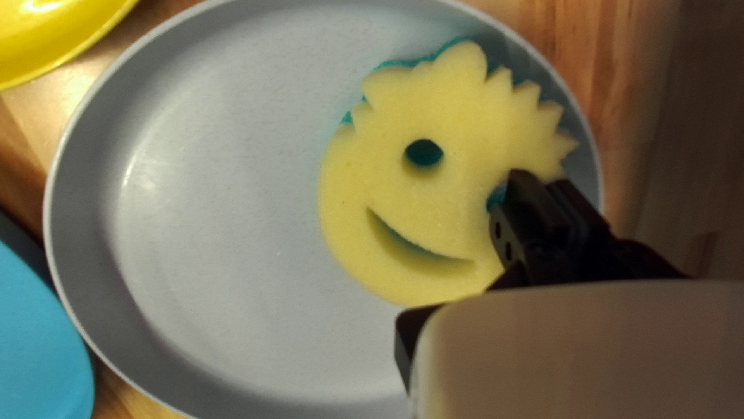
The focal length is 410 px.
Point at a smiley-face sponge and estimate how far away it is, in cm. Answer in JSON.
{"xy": [450, 127], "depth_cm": 14.5}
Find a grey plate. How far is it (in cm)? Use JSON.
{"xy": [218, 307], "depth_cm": 22.3}
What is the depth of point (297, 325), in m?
0.23
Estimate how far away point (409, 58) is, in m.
0.17
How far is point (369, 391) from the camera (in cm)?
26.4
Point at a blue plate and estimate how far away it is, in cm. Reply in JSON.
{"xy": [45, 361], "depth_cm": 22.7}
